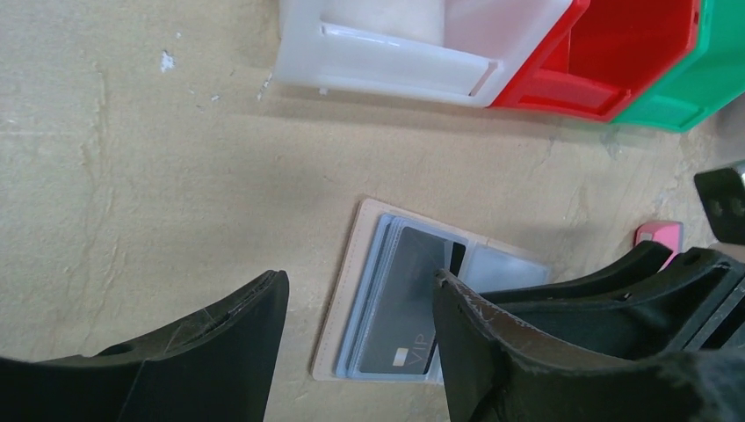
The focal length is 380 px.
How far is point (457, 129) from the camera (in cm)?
24.2
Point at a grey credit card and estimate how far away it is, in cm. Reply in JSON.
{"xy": [399, 342], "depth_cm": 22.3}
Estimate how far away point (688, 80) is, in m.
0.277
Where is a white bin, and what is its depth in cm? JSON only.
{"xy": [335, 56], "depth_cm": 15.4}
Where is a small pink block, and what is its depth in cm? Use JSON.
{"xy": [669, 232], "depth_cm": 35.9}
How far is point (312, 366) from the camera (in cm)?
20.8
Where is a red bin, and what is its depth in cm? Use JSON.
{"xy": [617, 41], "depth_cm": 25.6}
